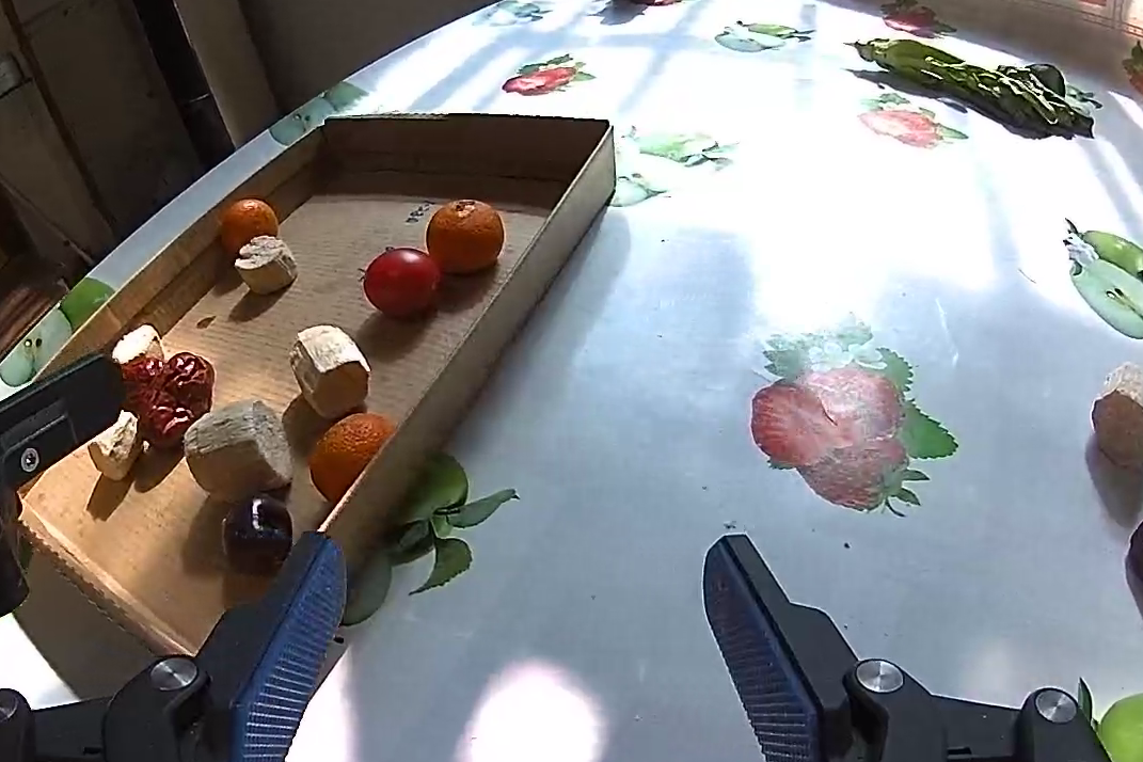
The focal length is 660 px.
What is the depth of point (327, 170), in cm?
40.1
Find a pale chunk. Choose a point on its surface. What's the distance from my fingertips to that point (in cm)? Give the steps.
Where the fingertips would meet: pixel (527, 550), depth ≈ 12.9 cm
Pale chunk: pixel (332, 371), depth ≈ 22.9 cm
Ahead = object depth - fingertip depth = 22.9 - 12.9 = 10.0 cm
Right of the fingertips ≈ -6.9 cm
Down from the fingertips ≈ -3.6 cm
Distance = sqrt(ahead^2 + right^2 + down^2) = sqrt(10.0^2 + (-6.9)^2 + (-3.6)^2) = 12.7 cm
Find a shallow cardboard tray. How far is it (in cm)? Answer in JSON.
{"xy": [356, 189], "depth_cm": 38.2}
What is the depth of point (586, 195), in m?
0.286
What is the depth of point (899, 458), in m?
0.188
